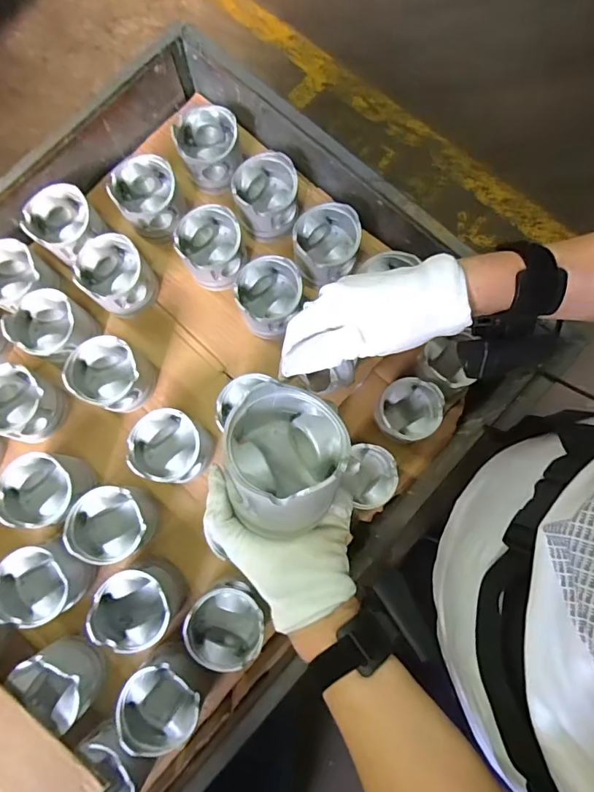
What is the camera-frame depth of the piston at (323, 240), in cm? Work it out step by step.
Edge pixels: (325, 202), (325, 285)
Physical size across the line of sight ≈ 11.7 cm
Apparent size = 285 - 202 = 83 px
Focal length ≈ 460 px
Distance = focal length · physical size / apparent size = 460 · 11.7 / 83 = 64.8 cm
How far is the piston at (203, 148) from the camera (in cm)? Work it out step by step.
Edge pixels: (209, 103), (209, 192)
Physical size across the line of sight ≈ 13.3 cm
Apparent size = 192 - 103 = 89 px
Distance = focal length · physical size / apparent size = 460 · 13.3 / 89 = 68.7 cm
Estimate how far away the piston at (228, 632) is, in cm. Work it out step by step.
Edge pixels: (226, 583), (225, 673)
Physical size across the line of sight ≈ 11.3 cm
Apparent size = √((226 - 225)² + (673 - 583)²) = 90 px
Distance = focal length · physical size / apparent size = 460 · 11.3 / 90 = 57.8 cm
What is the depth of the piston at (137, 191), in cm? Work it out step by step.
Edge pixels: (145, 154), (146, 236)
Physical size across the line of sight ≈ 12.2 cm
Apparent size = √((146 - 145)² + (236 - 154)²) = 82 px
Distance = focal length · physical size / apparent size = 460 · 12.2 / 82 = 68.4 cm
